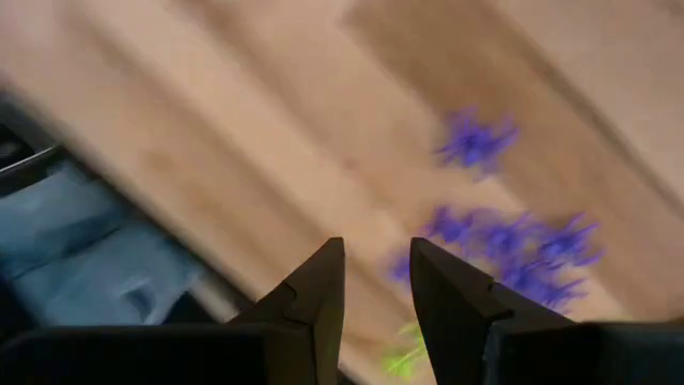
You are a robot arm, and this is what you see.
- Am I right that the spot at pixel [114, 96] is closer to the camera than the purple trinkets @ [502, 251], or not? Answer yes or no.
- No.
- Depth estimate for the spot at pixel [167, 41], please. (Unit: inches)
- Approximately 6.4 inches.
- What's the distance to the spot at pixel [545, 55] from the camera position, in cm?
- Approximately 11.9 centimeters.
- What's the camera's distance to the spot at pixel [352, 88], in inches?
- Approximately 5.8 inches.
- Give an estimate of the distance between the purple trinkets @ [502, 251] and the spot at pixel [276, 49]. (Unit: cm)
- Approximately 13.8 centimeters.
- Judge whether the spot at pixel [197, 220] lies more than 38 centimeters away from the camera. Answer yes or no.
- No.
